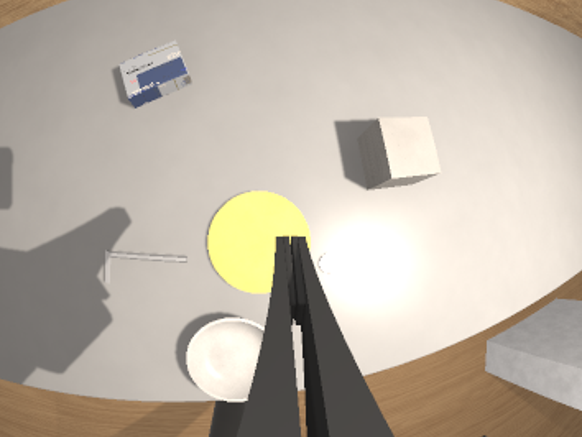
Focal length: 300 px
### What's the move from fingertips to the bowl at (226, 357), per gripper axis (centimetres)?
Left 4.3 centimetres, then down 19.5 centimetres, then forward 4.8 centimetres

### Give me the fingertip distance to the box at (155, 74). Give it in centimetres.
25.1 centimetres

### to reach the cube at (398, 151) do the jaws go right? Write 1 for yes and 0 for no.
1

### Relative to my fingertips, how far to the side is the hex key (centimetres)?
Left 12.9 centimetres

